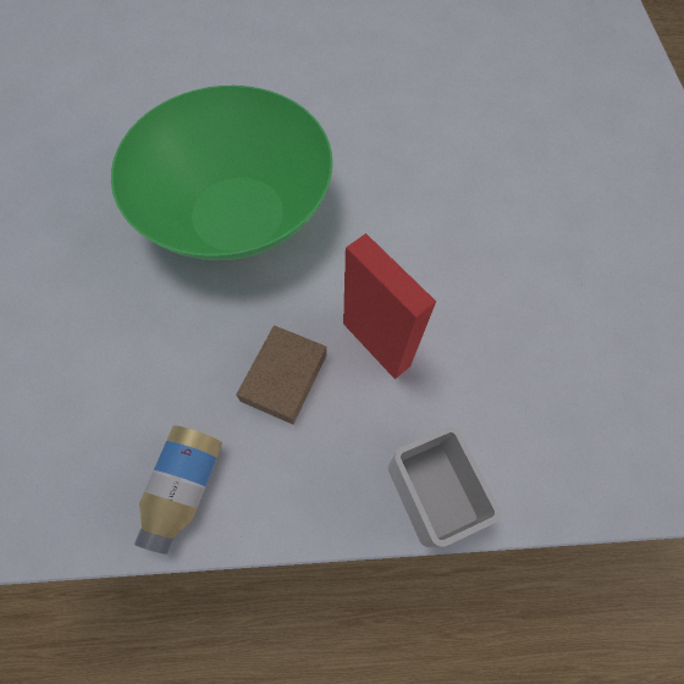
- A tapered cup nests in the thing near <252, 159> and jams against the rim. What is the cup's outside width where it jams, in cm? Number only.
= 23.1
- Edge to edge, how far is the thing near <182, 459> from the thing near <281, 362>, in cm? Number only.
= 4.7
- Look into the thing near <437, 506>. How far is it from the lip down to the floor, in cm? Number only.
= 5.8
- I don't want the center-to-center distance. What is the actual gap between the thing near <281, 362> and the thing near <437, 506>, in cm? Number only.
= 10.4
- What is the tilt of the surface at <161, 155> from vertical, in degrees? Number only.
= 35
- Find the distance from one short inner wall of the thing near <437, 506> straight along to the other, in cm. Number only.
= 7.7
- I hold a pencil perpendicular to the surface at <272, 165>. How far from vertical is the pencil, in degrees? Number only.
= 48
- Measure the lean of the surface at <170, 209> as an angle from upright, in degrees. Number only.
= 41
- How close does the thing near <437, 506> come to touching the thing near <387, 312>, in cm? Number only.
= 7.5
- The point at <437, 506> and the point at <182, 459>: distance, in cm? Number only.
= 24.1
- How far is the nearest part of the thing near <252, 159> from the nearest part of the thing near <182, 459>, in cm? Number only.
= 16.5
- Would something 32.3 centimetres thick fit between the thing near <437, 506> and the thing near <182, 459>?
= no
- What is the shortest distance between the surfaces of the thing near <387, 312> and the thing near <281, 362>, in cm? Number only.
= 3.8
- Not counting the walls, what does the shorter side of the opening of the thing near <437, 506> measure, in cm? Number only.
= 5.4
